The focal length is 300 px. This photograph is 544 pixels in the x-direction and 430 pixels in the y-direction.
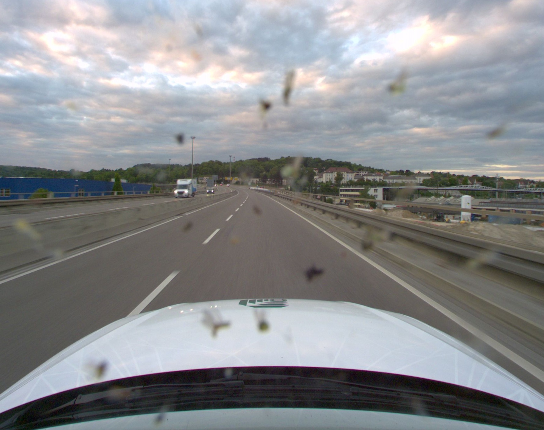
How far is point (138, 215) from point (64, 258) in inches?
274

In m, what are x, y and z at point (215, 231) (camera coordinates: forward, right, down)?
(10.88, -2.08, 0.57)

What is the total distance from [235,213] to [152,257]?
12.1m

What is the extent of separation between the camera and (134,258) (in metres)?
6.59

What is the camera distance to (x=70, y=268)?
588cm

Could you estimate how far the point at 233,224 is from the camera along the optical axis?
42.8 feet

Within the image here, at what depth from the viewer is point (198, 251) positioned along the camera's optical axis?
7.32 metres

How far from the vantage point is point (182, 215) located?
17.7m

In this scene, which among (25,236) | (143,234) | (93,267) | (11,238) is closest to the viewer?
(93,267)

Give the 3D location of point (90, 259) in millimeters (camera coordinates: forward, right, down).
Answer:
(6574, -4090, 987)

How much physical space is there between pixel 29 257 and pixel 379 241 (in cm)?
805

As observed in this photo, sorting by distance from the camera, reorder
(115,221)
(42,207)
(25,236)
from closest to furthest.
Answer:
(25,236) < (115,221) < (42,207)

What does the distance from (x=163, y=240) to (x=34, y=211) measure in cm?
1502

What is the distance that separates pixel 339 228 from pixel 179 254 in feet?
18.1

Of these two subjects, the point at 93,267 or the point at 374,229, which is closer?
the point at 93,267

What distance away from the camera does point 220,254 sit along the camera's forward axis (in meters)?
6.91

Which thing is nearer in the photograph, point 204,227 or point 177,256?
point 177,256

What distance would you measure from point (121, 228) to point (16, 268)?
5.21 meters

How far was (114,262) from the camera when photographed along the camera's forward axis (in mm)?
6289

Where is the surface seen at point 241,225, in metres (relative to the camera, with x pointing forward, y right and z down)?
(12.59, -1.30, 0.40)

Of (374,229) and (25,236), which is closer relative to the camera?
(25,236)

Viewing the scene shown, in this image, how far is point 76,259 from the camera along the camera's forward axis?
656 centimetres

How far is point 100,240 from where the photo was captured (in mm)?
8840
